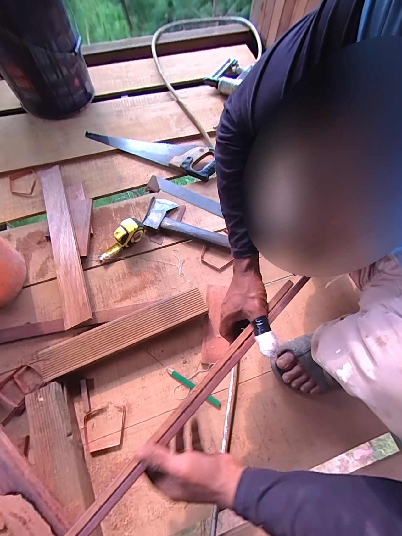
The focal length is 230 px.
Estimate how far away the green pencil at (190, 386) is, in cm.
51.3
